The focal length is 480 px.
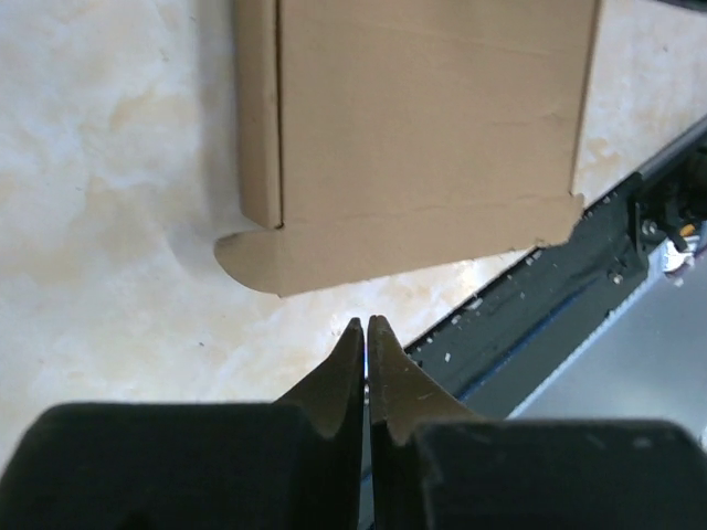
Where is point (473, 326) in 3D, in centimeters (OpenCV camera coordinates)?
(8.2, 4.2, 32.3)

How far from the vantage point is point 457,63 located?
0.217 metres

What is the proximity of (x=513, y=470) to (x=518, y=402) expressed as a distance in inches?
14.88

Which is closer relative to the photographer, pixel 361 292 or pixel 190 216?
pixel 190 216

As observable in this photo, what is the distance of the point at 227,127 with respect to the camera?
197mm

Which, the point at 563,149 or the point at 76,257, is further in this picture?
the point at 563,149

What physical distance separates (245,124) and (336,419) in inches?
5.60

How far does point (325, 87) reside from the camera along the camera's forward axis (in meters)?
0.183

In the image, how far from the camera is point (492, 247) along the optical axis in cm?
25.9

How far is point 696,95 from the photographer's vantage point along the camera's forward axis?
16.44 inches

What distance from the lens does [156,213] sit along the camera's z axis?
0.627ft

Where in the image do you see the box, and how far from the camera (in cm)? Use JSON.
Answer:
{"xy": [423, 122], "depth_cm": 21.4}

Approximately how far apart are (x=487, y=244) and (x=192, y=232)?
15.1cm

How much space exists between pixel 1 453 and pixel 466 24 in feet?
0.856

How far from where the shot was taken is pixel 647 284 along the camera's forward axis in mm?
455

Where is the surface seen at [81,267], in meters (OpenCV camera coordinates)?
(-0.102, 0.001, 0.182)

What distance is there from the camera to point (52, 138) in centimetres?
16.5

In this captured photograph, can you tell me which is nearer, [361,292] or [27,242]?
[27,242]
